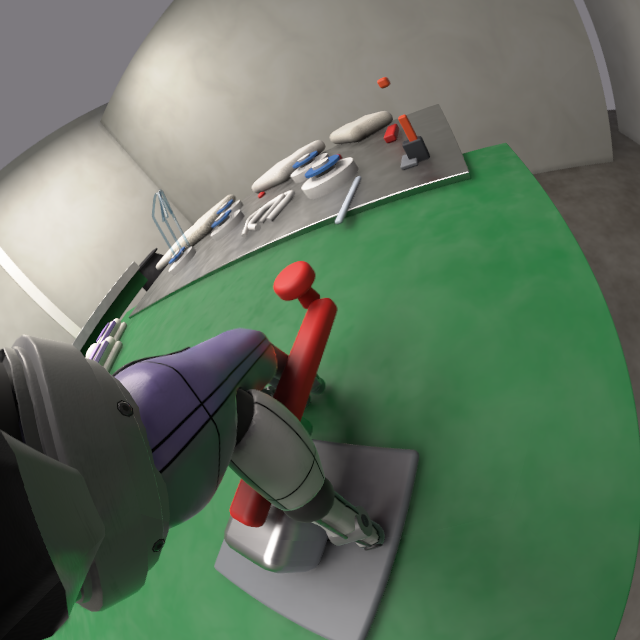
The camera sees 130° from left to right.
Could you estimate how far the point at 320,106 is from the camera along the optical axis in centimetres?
148.3

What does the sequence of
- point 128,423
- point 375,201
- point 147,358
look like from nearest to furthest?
point 128,423 < point 147,358 < point 375,201

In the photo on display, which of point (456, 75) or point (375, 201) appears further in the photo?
point (456, 75)

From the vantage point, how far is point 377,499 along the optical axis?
0.134 meters

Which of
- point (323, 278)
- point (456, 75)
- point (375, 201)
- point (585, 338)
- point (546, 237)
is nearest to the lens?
point (585, 338)

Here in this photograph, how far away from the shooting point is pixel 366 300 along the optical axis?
26.4 cm

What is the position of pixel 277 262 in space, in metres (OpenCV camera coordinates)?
(-0.069, -0.093, 0.446)

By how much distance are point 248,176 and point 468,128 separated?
5.610ft

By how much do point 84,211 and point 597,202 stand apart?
12.210 feet

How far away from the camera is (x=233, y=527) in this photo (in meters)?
0.123

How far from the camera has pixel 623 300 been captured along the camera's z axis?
2.060ft

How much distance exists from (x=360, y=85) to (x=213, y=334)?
5.790ft

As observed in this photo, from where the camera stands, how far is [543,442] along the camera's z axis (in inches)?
4.20

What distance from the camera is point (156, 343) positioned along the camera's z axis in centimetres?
57.5

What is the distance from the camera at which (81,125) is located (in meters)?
1.584

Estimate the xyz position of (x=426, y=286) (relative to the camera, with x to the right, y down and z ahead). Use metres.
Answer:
(0.092, -0.029, 0.231)

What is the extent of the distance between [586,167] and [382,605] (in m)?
2.313

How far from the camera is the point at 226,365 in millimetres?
88

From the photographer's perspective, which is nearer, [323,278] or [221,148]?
[323,278]

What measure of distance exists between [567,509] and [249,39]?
7.427ft

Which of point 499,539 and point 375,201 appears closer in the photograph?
point 499,539

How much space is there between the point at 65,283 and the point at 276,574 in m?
2.571

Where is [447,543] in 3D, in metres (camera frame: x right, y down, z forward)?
(0.066, 0.116, 0.103)
